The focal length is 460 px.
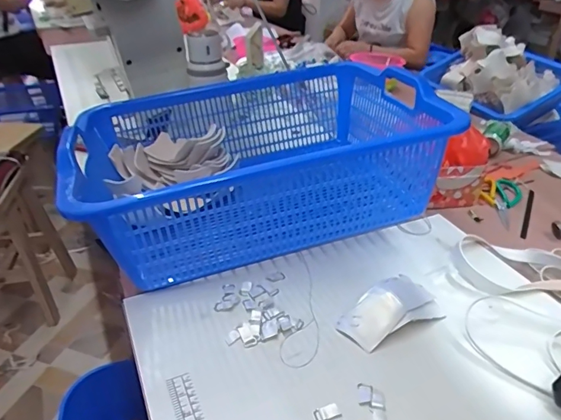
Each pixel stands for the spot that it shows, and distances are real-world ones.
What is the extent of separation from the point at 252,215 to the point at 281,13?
2.365 metres

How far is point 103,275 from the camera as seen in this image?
1672mm

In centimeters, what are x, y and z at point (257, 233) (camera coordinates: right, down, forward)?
(-3.0, 3.1, 60.2)

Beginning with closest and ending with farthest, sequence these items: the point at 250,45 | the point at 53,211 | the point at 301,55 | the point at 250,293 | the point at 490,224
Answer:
the point at 250,293, the point at 490,224, the point at 250,45, the point at 301,55, the point at 53,211

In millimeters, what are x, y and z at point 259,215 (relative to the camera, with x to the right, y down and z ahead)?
(-27, 7, 585)

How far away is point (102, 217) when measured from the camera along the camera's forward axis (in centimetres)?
50.5

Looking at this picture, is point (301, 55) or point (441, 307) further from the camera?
point (301, 55)

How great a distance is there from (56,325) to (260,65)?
105.3 centimetres

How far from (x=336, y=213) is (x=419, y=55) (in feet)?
4.247

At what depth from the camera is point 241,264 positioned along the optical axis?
640 millimetres

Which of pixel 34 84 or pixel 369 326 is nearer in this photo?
pixel 369 326

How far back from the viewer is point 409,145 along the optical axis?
0.588 meters

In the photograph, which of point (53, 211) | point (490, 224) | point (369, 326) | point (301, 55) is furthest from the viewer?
point (53, 211)

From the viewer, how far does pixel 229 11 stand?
2.360m

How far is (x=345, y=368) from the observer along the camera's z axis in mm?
513

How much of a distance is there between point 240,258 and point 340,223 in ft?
0.485

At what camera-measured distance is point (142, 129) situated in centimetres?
92.2

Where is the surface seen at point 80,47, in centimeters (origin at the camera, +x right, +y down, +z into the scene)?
(-63.0, -51.5, 146.1)

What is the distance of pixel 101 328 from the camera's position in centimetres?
150.2

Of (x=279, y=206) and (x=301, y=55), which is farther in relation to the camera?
(x=301, y=55)

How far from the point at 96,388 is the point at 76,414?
0.074 metres

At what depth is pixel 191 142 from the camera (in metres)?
0.744

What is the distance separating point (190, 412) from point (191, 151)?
41.1 cm
